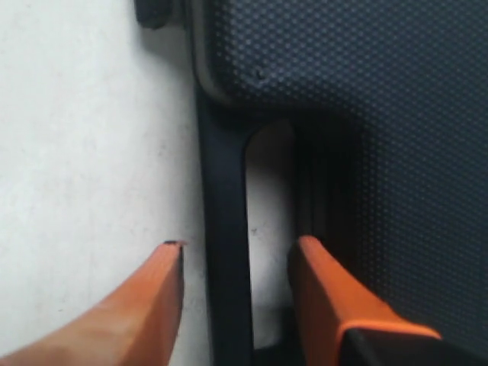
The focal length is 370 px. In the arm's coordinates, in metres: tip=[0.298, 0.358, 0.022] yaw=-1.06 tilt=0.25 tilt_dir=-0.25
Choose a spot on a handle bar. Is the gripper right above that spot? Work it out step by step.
Handle bar: pixel (224, 191)
Spot straight below the gripper: (240, 265)
Error right in the picture ≈ -0.006 m
Error up in the picture ≈ 0.024 m
Picture right, in the arm's axes = (cos(yaw), sin(yaw)) = (cos(-1.06), sin(-1.06)) = (0.489, -0.872)
Picture up, in the arm's axes = (-sin(yaw), cos(yaw)) = (0.872, 0.489)
Move = error right × picture right + error up × picture up = -0.006 × (0.489, -0.872) + 0.024 × (0.872, 0.489) = (0.018, 0.017) m
Goal = tip + move = (0.298, 0.358) + (0.018, 0.017) = (0.316, 0.375) m
Length of the move = √(0.018² + 0.017²) = 0.025 m
Lined up (within 0.02 m)? 0.025 ≥ 0.02, so no
